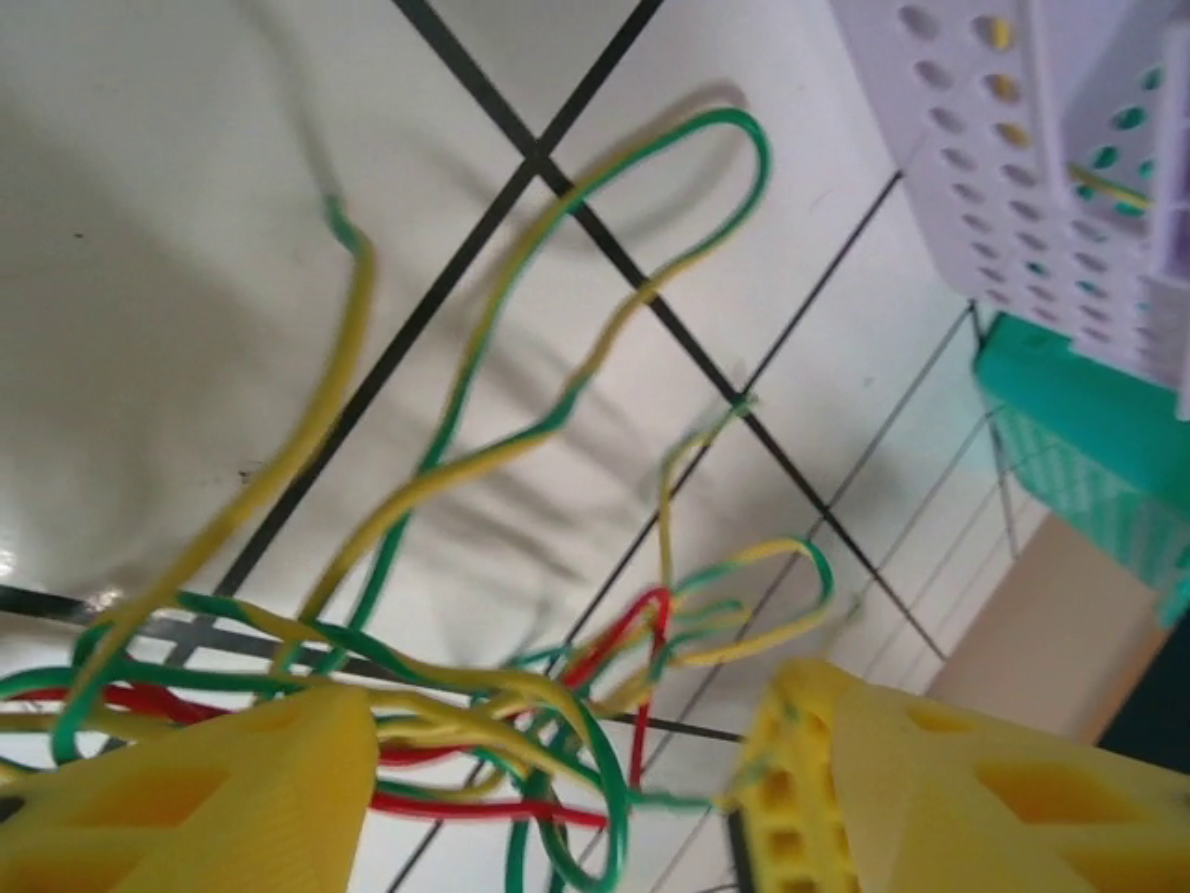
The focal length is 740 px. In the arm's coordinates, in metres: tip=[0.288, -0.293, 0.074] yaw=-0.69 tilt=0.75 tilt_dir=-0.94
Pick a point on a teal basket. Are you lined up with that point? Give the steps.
Teal basket: at (1097, 445)
Spot straight below the gripper: (361, 483)
Gap right in the image ≈ 0.246 m
Gap up in the image ≈ -0.075 m, ignoring height (the point only appears above the landing spot because of the viewpoint)
Image right, in the arm's axes = (cos(yaw), sin(yaw)) = (cos(-0.69), sin(-0.69)) = (0.771, -0.637)
Image up, in the arm's axes = (-sin(yaw), cos(yaw)) = (0.637, 0.771)
Move = gap right * image right + gap up * image up = 0.246 * (0.771, -0.637) + (-0.075) * (0.637, 0.771) = (0.142, -0.215) m
Goal = tip + move = (0.288, -0.293) + (0.142, -0.215) = (0.430, -0.508) m
Distance to move = sqrt(0.142^2 + (-0.215)^2) = 0.258 m
Lined up (within 0.02 m)? 0.258 >= 0.02, so no
